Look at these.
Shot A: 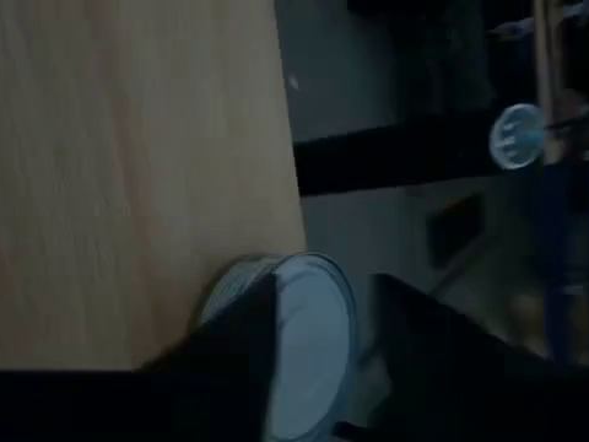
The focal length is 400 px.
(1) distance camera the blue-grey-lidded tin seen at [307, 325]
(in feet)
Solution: Approximately 0.6 feet.
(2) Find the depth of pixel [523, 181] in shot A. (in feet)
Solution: Approximately 10.8 feet.
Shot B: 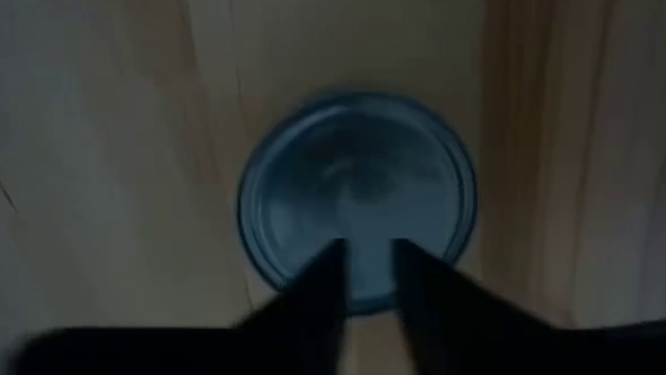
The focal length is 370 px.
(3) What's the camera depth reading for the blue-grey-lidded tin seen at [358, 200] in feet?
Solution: Approximately 0.5 feet.
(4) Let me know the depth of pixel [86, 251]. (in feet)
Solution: Approximately 0.5 feet.
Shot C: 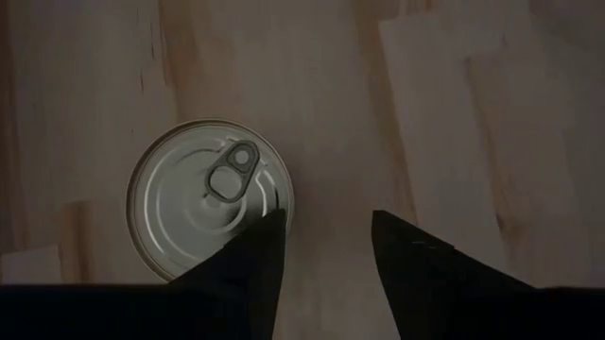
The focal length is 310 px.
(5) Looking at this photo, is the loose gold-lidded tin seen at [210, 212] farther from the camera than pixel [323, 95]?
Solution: No.
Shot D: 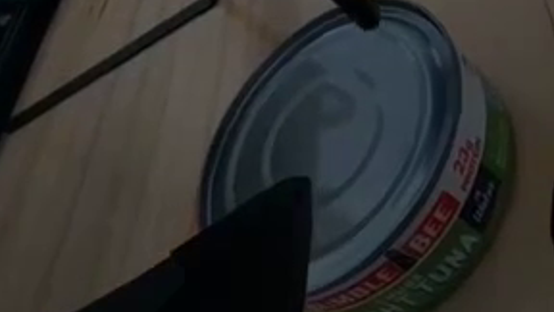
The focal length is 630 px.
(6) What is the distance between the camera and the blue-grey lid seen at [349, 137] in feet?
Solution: Approximately 0.5 feet.
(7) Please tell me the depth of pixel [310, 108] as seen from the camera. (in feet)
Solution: Approximately 0.6 feet.
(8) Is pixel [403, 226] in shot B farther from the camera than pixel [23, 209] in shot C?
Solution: No.
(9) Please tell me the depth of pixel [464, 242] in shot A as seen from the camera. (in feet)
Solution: Approximately 10.6 feet.
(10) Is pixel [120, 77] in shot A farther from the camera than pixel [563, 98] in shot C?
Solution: No.
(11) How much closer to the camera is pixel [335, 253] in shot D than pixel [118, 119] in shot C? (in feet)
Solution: 0.2 feet.
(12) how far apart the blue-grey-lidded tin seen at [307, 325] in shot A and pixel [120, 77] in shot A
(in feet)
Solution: Approximately 0.4 feet.
